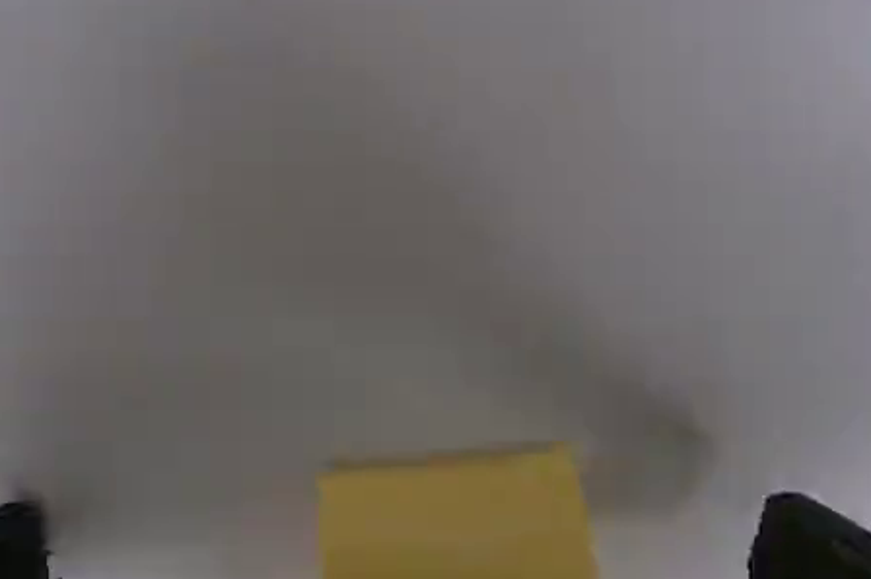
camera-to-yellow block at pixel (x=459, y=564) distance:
4 inches
